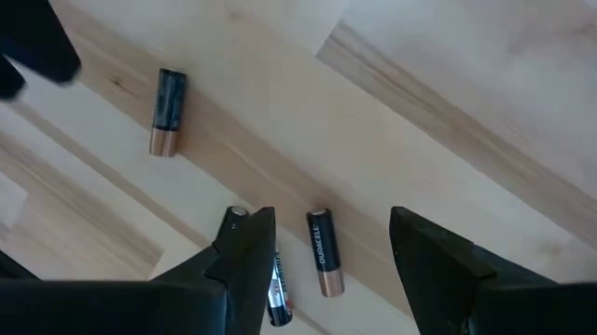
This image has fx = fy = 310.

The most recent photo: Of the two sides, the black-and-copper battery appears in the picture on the left.
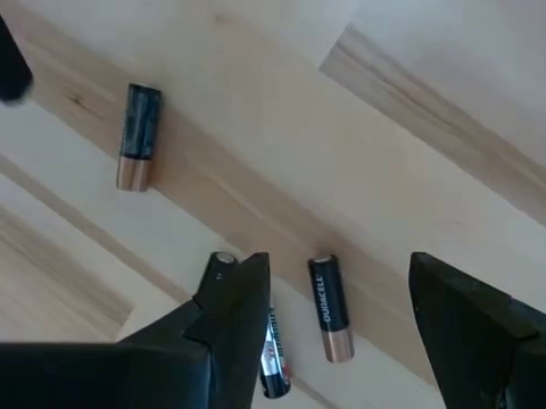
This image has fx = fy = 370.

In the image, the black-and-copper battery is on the left.
